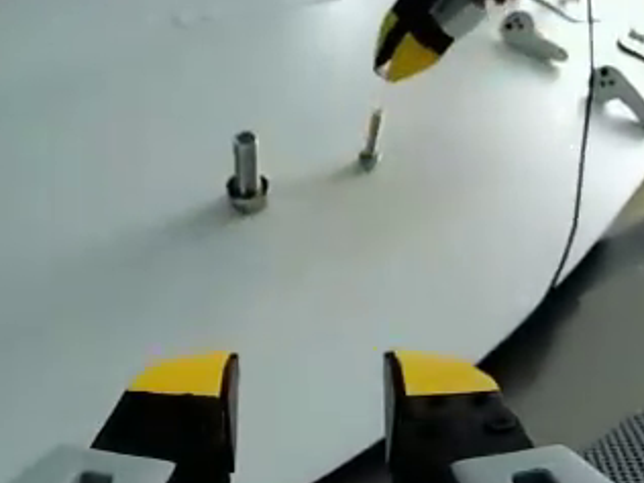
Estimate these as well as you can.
The distance from the camera to the point at (469, 45) is 595 mm.
The depth of the point at (263, 41) is 535 mm.
The distance from the camera to the point at (58, 66) is 466 mm.
The point at (78, 131) is at a depth of 390 mm.
Relative to the camera, the point at (490, 447) sits at a depth of 72 mm.
The camera is separated from the point at (139, 145) by 386 mm.
In camera coordinates, the point at (537, 265) has a depth of 341 mm.
